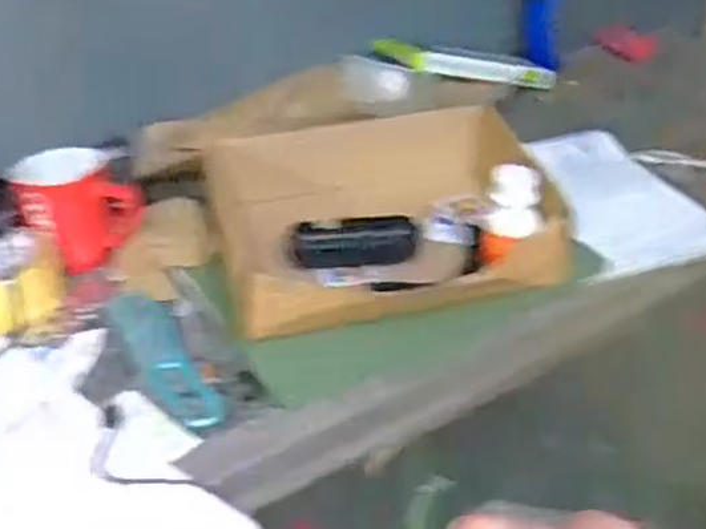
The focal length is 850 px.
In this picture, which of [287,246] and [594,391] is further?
[594,391]

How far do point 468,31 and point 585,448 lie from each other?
0.571 metres

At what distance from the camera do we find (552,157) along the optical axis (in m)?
0.891

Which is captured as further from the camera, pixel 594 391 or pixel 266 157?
pixel 594 391

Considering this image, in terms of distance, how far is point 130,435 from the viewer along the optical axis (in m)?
0.585

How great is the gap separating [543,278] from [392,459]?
0.603 ft

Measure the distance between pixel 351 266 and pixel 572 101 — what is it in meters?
0.558

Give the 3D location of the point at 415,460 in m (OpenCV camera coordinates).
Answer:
(0.050, 0.156, 0.677)

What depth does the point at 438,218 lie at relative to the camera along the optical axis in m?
0.776

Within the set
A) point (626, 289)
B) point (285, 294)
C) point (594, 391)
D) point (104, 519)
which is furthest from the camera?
point (594, 391)

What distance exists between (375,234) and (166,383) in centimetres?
21.6

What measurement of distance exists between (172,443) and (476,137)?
0.414 metres

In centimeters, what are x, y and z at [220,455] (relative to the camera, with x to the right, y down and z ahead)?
(-8.8, 12.7, 57.0)

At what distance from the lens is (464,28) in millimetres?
1155

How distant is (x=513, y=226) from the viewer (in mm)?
672

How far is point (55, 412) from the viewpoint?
1.976ft

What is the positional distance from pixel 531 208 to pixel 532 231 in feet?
0.062

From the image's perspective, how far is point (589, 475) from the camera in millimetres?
1054

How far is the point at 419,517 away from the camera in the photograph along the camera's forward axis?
0.680m

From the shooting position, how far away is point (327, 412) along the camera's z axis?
586mm

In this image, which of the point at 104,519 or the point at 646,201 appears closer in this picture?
the point at 104,519

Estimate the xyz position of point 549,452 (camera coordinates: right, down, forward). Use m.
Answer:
(0.245, 0.234, 1.055)

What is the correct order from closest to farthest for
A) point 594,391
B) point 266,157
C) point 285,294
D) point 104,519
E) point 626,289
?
1. point 104,519
2. point 285,294
3. point 626,289
4. point 266,157
5. point 594,391
